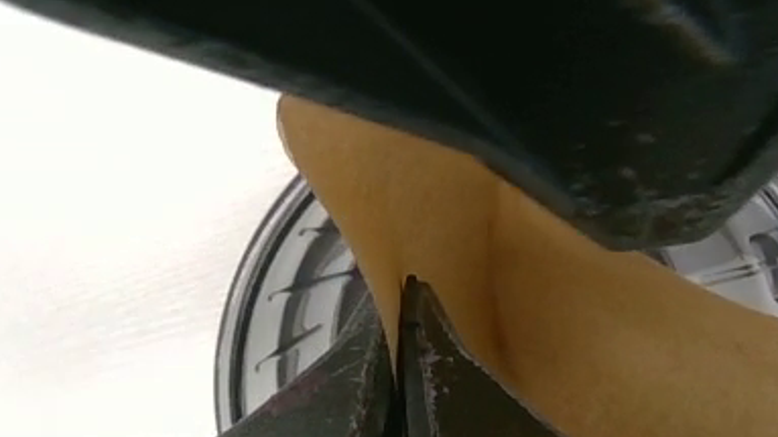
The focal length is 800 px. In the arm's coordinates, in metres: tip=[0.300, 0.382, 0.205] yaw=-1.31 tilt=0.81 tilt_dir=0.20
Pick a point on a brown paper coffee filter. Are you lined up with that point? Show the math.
Brown paper coffee filter: pixel (646, 368)
Going straight down, the gripper lands at: (379, 212)
Offset right in the image ≈ 0.039 m
Offset up in the image ≈ -0.007 m
Image right, in the arm's axes = (cos(yaw), sin(yaw)) = (cos(-1.31), sin(-1.31)) = (0.258, -0.966)
Image up, in the arm's axes = (-sin(yaw), cos(yaw)) = (0.966, 0.258)
Move = offset right × image right + offset up × image up = 0.039 × (0.258, -0.966) + (-0.007) × (0.966, 0.258) = (0.003, -0.039) m
Target = tip + move = (0.300, 0.382) + (0.003, -0.039) = (0.303, 0.343) m
Distance to move = √(0.003² + (-0.039)²) = 0.039 m
Lined up (within 0.02 m)? 0.039 ≥ 0.02, so no
